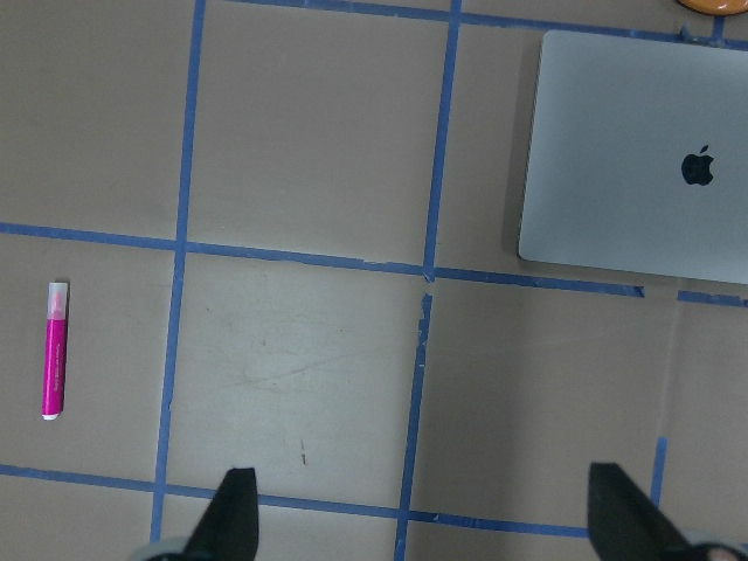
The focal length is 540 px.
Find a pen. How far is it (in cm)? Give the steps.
Location: (53, 388)
Edge pixels: (51, 419), (59, 283)
Size in pixels = √((59 − 51)² + (419 − 283)²) = 136 px
Physical size ≈ 13.1 cm
Depth = focal length × physical size / size in pixels = 540 × 13.1 / 136 = 52.0 cm
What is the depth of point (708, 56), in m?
0.493
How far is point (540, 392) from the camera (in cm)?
51.8
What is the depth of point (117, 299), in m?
0.521
